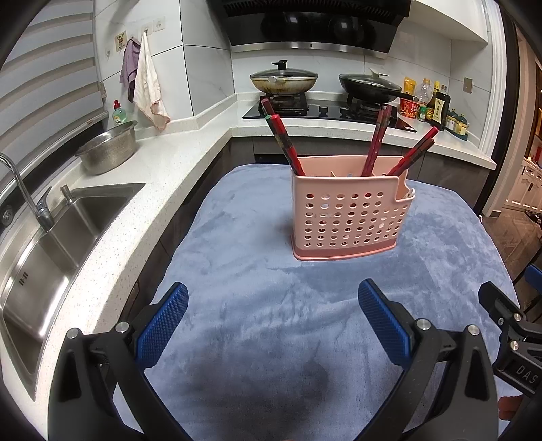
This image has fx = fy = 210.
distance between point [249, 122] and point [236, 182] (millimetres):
358
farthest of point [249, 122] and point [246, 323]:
point [249, 122]
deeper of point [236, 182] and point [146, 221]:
point [236, 182]
